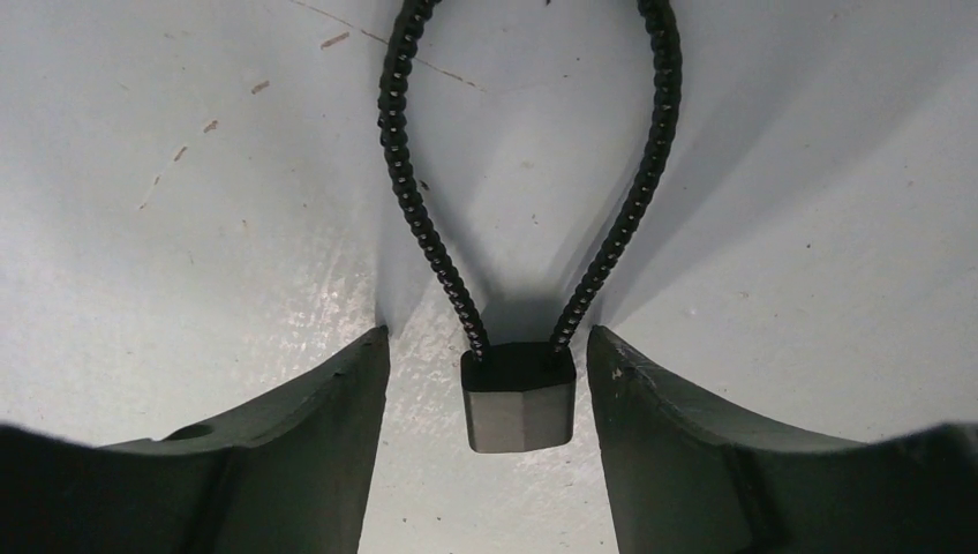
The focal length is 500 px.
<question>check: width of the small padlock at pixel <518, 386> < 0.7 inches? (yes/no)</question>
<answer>no</answer>
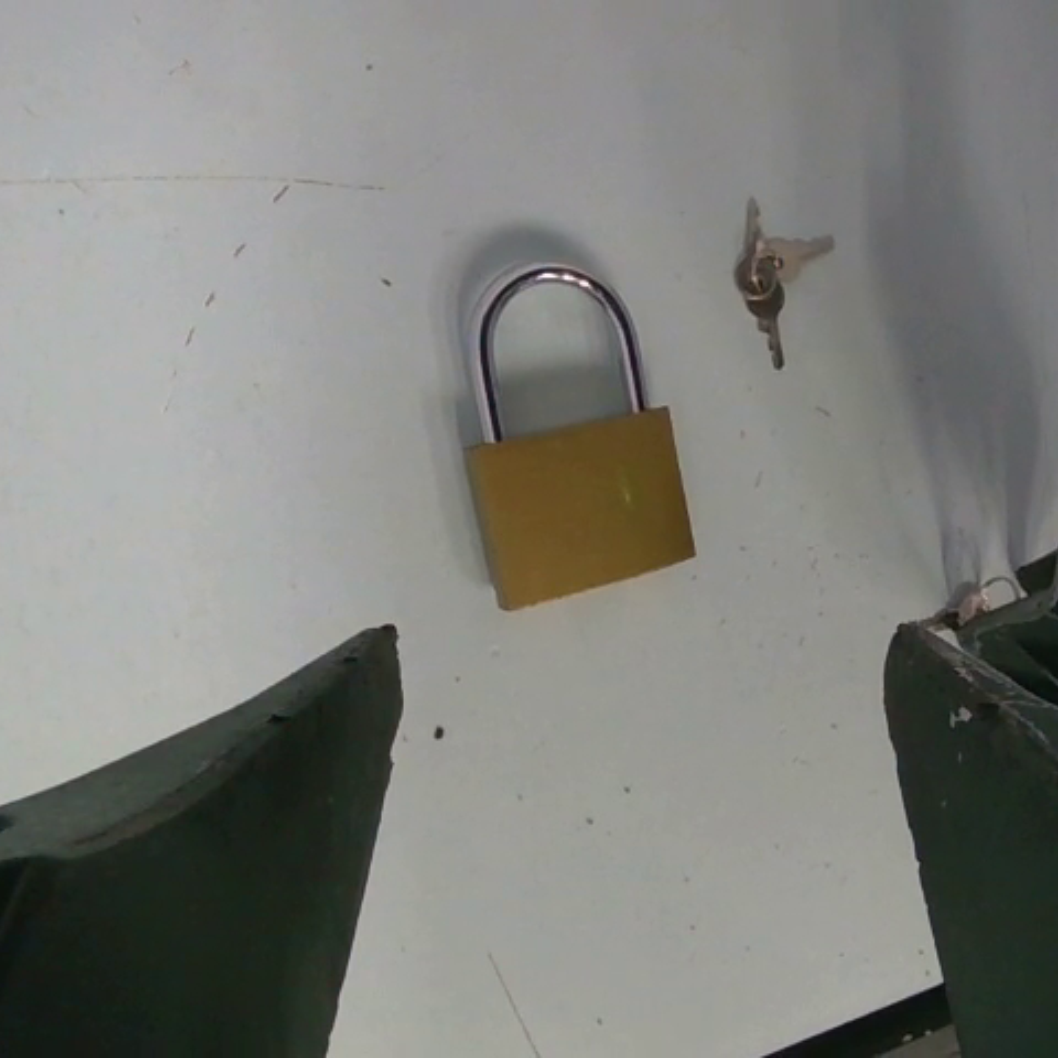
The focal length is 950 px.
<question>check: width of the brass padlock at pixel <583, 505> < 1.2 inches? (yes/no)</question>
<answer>no</answer>
